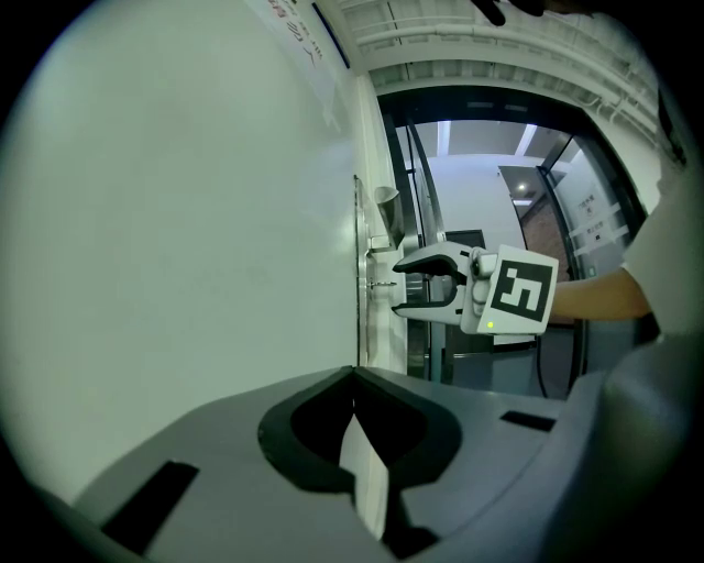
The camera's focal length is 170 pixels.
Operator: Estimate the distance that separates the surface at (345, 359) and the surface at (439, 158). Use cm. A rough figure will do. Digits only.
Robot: 473
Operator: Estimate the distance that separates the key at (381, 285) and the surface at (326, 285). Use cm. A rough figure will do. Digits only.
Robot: 16
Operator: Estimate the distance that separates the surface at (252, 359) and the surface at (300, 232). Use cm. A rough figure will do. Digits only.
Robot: 10
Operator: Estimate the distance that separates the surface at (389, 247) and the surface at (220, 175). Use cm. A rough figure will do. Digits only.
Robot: 24
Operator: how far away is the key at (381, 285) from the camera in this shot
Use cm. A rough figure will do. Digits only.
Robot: 30
